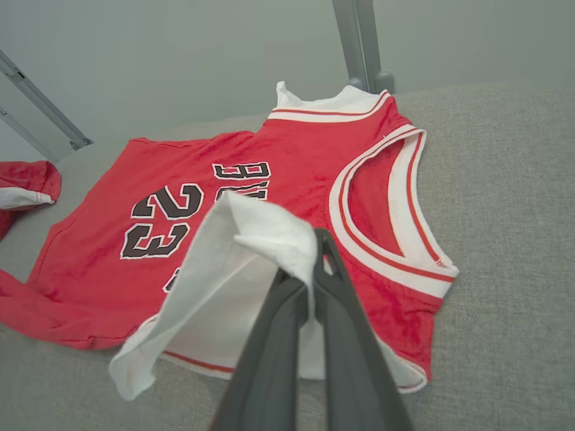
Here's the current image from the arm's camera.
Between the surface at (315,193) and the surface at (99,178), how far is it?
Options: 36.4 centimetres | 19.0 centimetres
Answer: 36.4 centimetres
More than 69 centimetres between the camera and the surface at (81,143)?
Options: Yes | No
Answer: Yes
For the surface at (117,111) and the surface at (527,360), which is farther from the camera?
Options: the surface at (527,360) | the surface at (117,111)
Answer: the surface at (117,111)
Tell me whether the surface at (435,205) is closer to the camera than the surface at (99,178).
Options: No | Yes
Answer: Yes
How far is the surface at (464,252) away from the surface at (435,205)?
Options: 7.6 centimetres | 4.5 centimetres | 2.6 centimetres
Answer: 4.5 centimetres
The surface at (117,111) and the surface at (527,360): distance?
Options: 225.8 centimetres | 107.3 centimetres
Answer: 107.3 centimetres
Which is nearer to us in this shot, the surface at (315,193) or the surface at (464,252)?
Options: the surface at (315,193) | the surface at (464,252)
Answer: the surface at (464,252)
